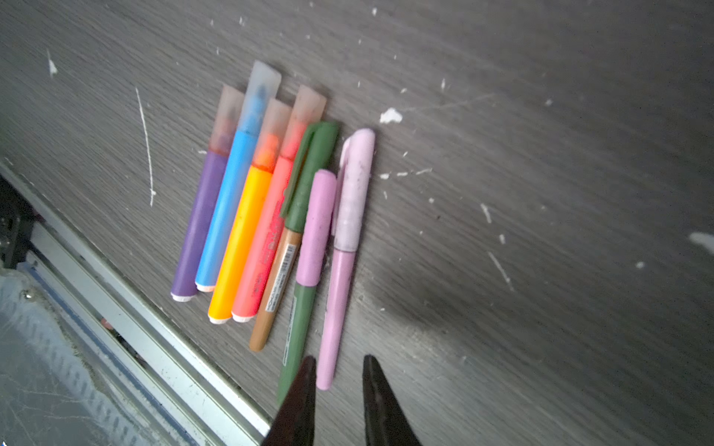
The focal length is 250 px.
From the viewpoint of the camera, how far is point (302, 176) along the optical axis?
13.2cm

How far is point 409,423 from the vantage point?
68 mm

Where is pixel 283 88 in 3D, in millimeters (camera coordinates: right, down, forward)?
(-36, -74, 145)

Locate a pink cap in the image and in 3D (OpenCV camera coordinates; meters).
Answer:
(317, 228), at (-0.015, 0.002, 0.127)

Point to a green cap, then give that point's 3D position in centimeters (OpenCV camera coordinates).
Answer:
[313,173], at (-1.7, -2.5, 13.1)

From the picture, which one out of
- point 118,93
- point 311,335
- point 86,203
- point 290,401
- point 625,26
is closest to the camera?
point 290,401

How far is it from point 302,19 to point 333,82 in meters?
0.038

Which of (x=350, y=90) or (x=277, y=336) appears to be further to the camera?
(x=277, y=336)

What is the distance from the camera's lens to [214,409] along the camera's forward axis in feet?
0.592

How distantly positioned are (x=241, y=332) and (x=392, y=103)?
0.536 feet

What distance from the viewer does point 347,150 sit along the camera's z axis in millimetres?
129

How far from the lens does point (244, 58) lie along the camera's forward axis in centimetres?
15.1

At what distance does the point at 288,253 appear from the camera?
5.52 inches

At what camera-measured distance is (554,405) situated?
4.62 inches

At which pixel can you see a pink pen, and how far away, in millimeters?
(340, 301), 134 millimeters

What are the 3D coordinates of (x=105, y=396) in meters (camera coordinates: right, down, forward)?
(-0.208, 0.139, 0.216)

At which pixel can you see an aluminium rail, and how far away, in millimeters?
[126, 309], 203 millimeters

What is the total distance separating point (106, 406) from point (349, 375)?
230 mm

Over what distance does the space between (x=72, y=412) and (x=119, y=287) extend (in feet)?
0.465

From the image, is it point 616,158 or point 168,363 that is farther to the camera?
point 168,363

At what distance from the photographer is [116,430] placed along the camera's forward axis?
0.215 meters
